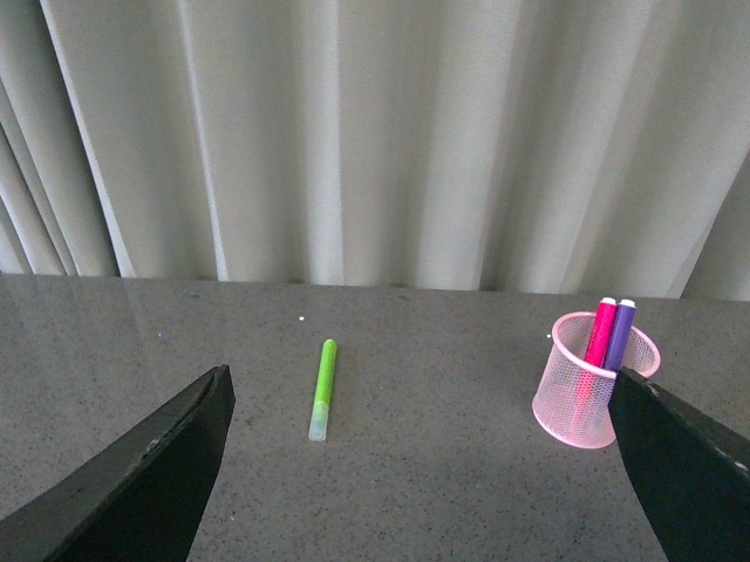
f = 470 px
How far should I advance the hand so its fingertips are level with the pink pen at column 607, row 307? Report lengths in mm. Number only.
229
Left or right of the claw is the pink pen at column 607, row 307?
right
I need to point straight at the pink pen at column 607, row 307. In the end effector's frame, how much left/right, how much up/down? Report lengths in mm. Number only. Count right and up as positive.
(174, -125)
